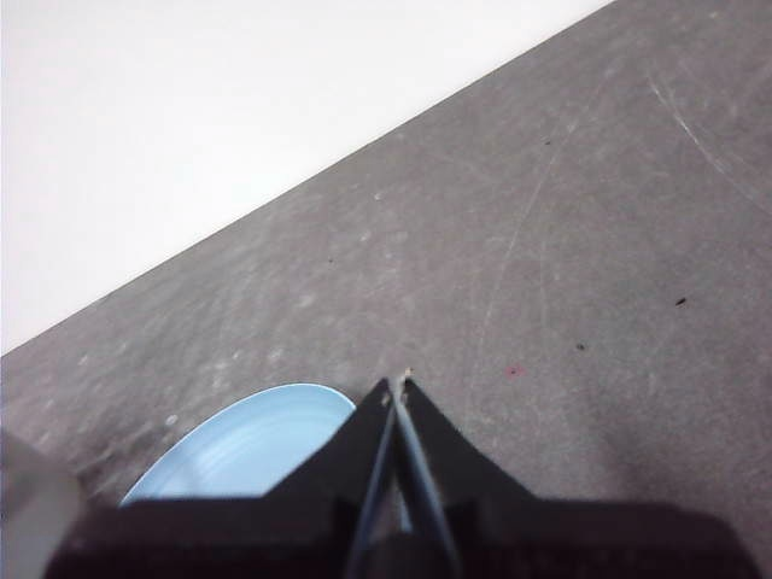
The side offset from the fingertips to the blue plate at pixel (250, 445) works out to 9.4 cm to the left.
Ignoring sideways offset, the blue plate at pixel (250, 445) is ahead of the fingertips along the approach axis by 18.0 cm.
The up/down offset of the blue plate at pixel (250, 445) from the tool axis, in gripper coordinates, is 15.3 cm down.
